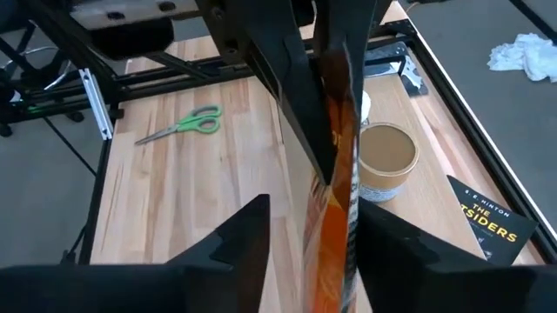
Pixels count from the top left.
The sideways correction needed to align the end effector with the tan-lidded jar at pixel x=389, y=152 is 85 millimeters right.
The along-axis distance from the fingertips to the tan-lidded jar at pixel x=389, y=152 works out to 146 millimeters.
